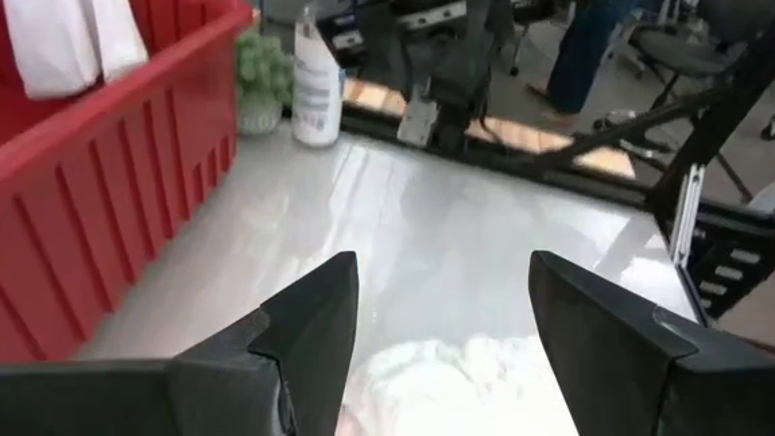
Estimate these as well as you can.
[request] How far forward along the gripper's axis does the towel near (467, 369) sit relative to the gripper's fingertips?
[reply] Approx. 22.0 cm
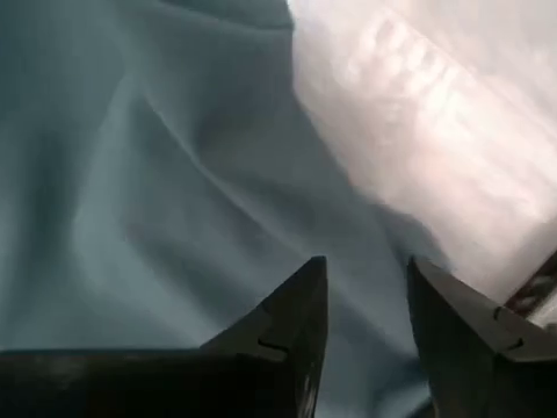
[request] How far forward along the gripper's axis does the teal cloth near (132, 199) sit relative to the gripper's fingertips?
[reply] Approx. 6.4 cm
